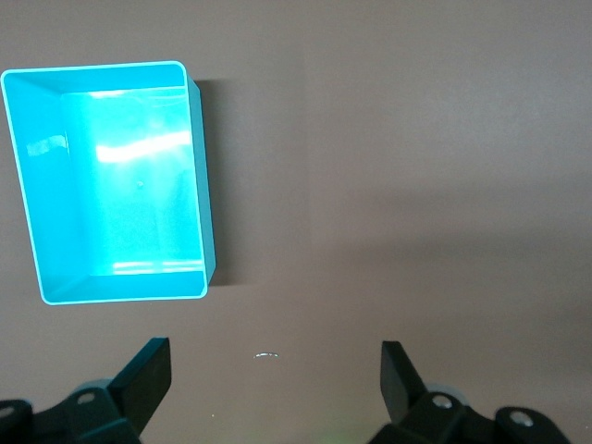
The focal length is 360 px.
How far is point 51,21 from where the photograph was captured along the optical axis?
53.9 centimetres

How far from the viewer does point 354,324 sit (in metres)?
0.63

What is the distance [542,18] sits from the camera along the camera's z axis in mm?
542

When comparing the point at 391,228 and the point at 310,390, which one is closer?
the point at 391,228

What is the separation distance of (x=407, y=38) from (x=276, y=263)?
1.351ft

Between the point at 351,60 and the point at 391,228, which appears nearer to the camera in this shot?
the point at 351,60

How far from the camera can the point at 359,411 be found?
2.175ft

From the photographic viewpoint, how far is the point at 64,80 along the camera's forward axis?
19.55 inches

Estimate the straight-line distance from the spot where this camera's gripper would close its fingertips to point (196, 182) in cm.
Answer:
37.6

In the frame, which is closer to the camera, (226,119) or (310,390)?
(226,119)

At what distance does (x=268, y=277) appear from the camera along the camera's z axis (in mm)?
615

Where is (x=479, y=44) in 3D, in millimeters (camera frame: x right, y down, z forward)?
(279, -280, 548)

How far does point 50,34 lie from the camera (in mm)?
542

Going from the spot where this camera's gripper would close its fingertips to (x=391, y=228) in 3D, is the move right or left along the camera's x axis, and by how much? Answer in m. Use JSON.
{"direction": "right", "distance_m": 0.165}

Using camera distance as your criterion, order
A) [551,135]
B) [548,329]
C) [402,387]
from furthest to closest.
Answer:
[548,329]
[551,135]
[402,387]

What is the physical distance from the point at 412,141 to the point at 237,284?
374 mm

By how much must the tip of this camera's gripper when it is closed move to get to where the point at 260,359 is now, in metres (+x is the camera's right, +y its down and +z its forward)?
(-0.059, 0.177, 0.478)

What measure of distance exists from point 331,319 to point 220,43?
1.590ft

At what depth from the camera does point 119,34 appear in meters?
0.54

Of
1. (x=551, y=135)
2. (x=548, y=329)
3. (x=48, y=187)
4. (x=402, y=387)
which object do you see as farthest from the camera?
(x=548, y=329)

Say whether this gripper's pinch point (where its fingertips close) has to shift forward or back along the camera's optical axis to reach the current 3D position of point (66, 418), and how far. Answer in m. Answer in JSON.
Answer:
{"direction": "back", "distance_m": 0.066}

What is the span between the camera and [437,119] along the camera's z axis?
22.37 inches

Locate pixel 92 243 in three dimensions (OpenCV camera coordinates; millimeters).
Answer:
(-350, 30, 601)

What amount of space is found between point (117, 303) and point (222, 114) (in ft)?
1.23

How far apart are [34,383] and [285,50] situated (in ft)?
2.39

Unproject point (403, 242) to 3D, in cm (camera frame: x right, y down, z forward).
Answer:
(17.7, 2.8, 60.5)

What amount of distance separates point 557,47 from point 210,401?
0.83m
